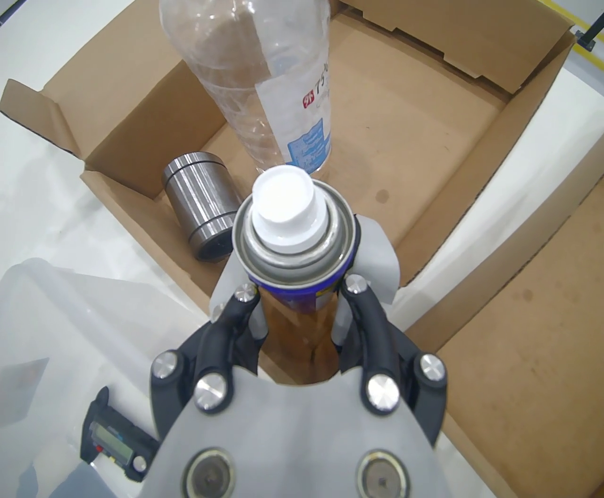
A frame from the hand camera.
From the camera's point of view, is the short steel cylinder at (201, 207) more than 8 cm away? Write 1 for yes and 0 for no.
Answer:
1
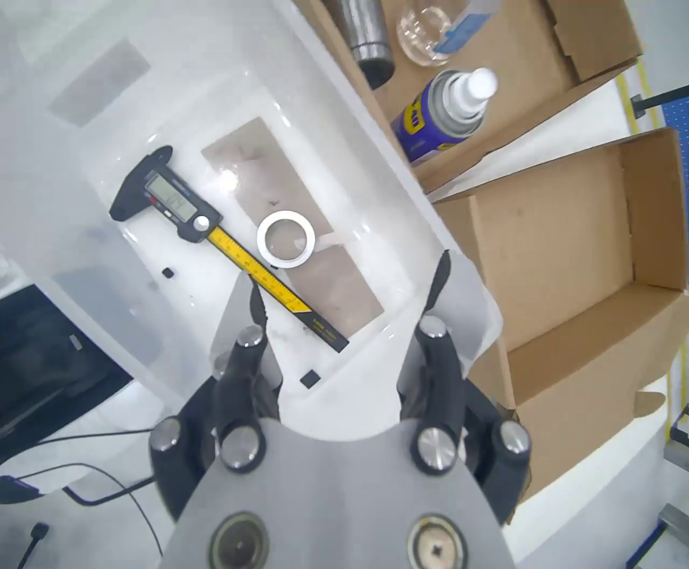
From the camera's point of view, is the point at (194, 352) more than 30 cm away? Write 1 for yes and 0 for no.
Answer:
0
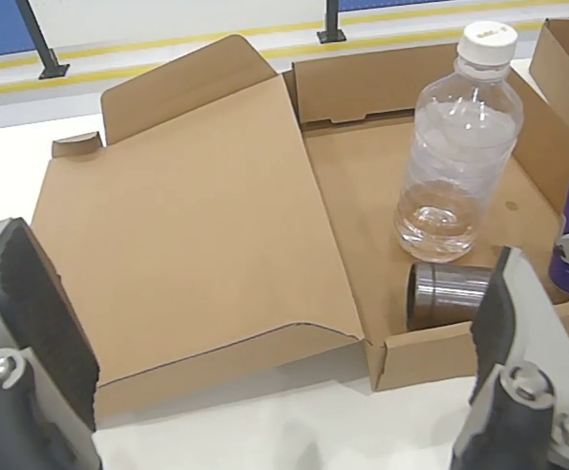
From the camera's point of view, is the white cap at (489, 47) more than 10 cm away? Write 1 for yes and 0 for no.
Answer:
1
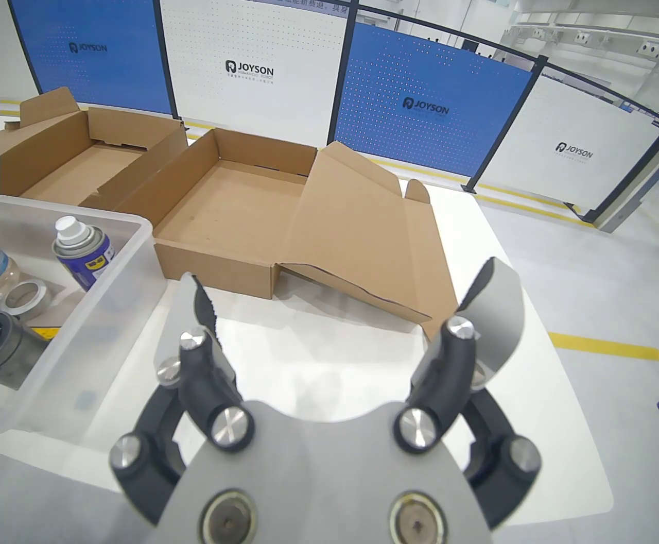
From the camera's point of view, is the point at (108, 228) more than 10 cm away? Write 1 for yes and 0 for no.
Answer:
1
